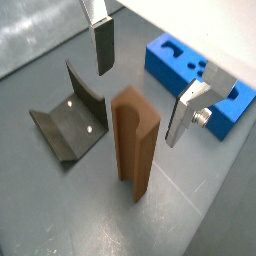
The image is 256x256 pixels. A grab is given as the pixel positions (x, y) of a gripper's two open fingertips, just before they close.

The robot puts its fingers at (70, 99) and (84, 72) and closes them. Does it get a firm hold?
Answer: Yes

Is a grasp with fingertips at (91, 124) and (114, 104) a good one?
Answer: No

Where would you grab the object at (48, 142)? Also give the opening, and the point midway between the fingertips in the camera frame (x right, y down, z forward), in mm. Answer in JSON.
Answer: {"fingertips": [[65, 91], [77, 67]], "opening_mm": 62, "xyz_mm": [-118, -84, 346]}

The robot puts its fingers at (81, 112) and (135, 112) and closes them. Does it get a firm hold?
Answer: No

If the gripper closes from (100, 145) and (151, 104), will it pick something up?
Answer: Yes

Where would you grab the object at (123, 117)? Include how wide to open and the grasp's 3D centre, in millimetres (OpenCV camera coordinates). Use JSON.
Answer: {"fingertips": [[113, 139], [173, 137]], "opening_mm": 68, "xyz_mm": [21, 8, 178]}

